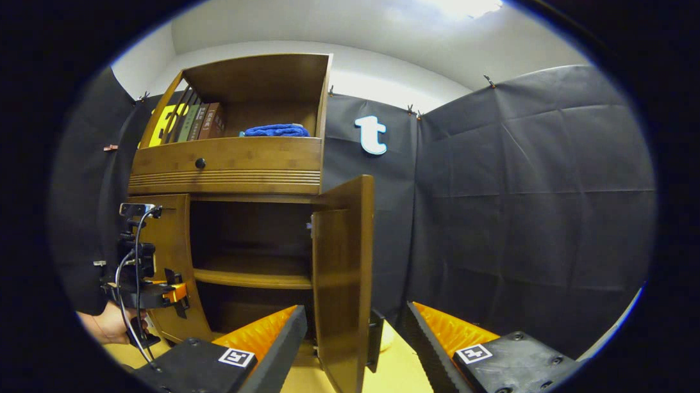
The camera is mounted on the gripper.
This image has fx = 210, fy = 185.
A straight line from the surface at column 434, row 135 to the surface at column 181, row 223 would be 132.7cm long.
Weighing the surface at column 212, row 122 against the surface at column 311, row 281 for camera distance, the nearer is the surface at column 311, row 281.
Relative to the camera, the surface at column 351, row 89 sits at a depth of 129.9cm.
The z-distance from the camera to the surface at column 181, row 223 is 36.1cm.
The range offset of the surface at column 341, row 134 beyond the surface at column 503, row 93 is 46.0cm.
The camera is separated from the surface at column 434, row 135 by 117.0cm.
